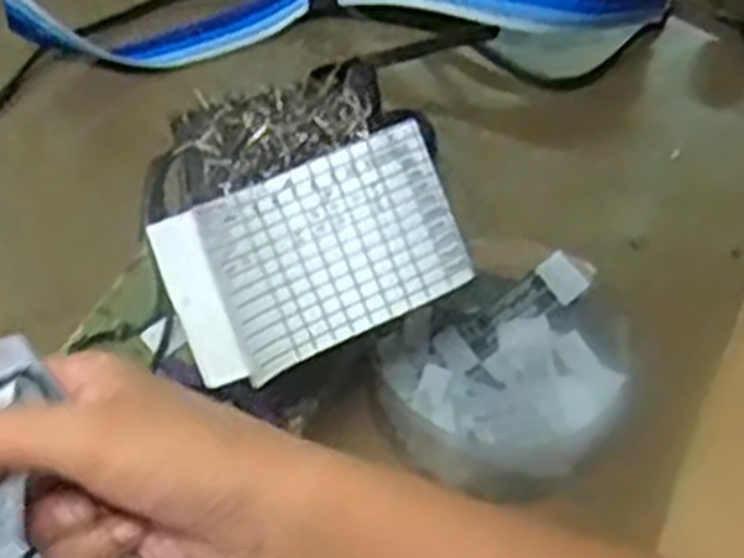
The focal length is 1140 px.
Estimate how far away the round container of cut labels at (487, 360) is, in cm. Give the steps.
Edge pixels: (405, 453), (624, 316)
Real span: about 10.0 cm
Span in the image = sqrt((624 - 405)^2 + (453 - 316)^2) = 258 px
Depth = focal length * real span / span in the image = 1140 * 10.0 / 258 = 44.2 cm
